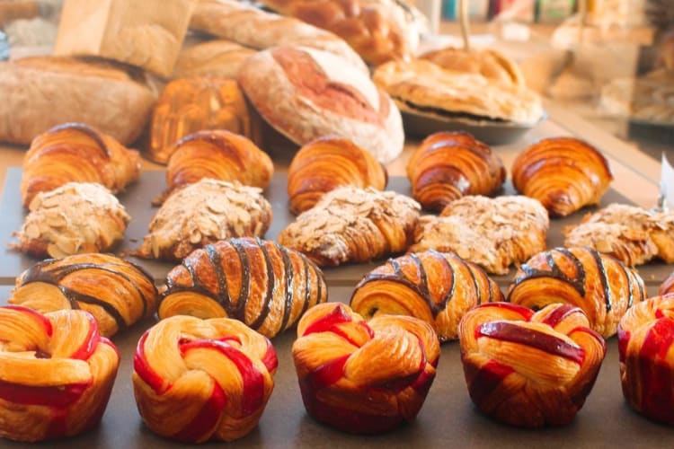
Q: Can you see whether the round sourdough loaf or the red glazed pastry at pixel (363, 367) is farther from the camera?
A: the round sourdough loaf
Q: Can you see whether the surface at (39, 239) or the surface at (351, 103) is farther from the camera?
A: the surface at (351, 103)
Q: Can you see whether the surface at (193, 355) or the surface at (224, 118) is farther from the camera?
A: the surface at (224, 118)
Q: What is the direct line distance between the round sourdough loaf at pixel (321, 99) and the red glazed pastry at pixel (363, 367)?
A: 0.74 m
Q: The surface at (193, 355) and the surface at (351, 103): distance?
A: 0.76 m
